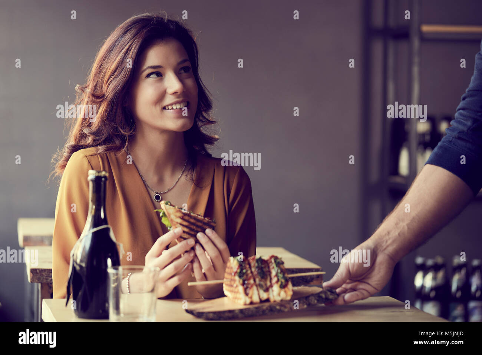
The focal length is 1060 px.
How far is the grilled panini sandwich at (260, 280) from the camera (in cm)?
206.0
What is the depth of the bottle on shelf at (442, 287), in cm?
449.3
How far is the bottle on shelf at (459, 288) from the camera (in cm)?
439.9
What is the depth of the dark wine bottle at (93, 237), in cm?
194.4
